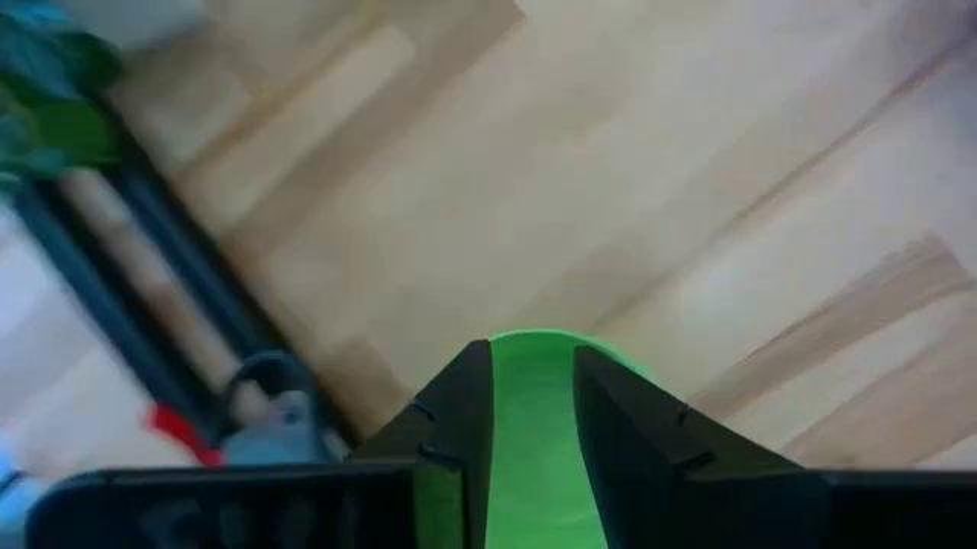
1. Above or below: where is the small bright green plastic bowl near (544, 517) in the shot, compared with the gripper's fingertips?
below
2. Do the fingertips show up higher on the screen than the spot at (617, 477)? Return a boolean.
true
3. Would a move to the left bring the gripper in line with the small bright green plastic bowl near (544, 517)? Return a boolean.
false
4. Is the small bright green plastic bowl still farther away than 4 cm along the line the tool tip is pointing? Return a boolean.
true
